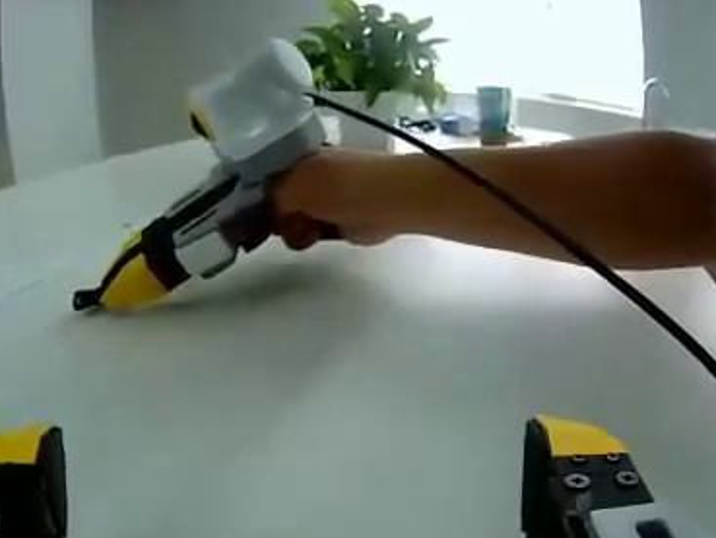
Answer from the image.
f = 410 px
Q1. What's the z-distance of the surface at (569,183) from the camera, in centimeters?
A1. 21.4

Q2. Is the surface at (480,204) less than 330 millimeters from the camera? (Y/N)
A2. Y

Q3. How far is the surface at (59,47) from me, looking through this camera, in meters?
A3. 1.974

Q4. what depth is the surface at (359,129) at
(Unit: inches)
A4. 35.4

